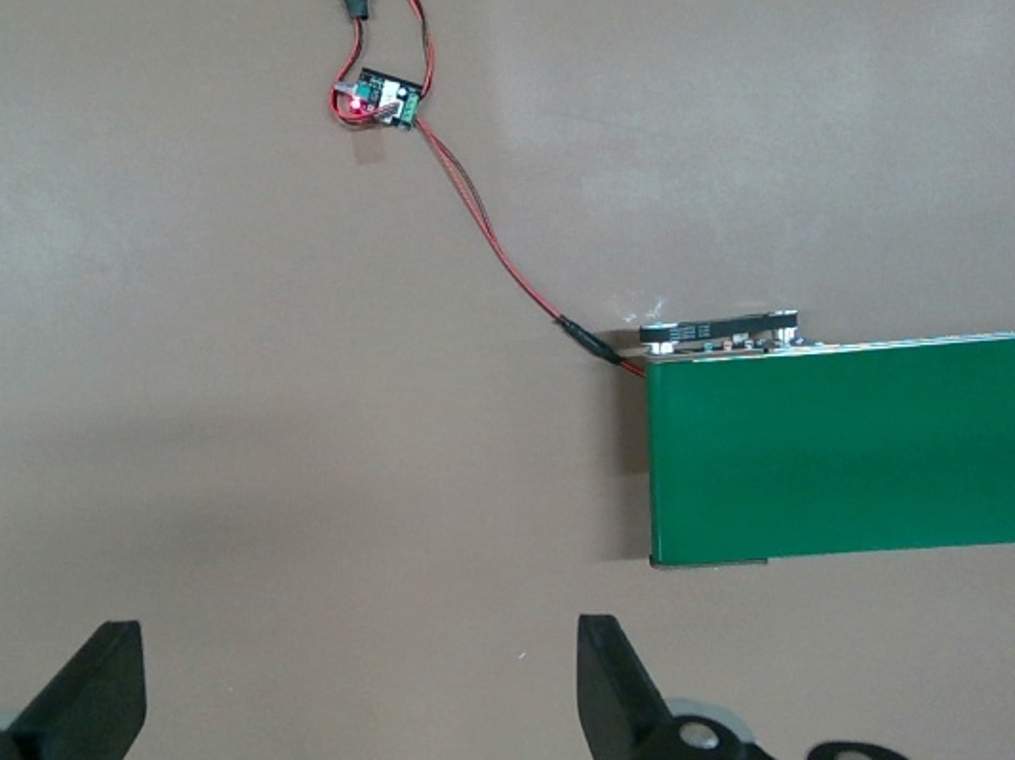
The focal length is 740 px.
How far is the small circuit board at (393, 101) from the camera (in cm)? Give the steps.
Actual span: about 4.9 cm
Opposite edges: (355, 89), (416, 109)
Span in the image = sqrt((416 - 355)^2 + (109 - 89)^2) = 64 px
Depth = focal length * actual span / span in the image = 740 * 4.9 / 64 = 56.7 cm
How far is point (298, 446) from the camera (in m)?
0.60
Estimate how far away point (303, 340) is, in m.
0.59
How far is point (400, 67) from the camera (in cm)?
56.5
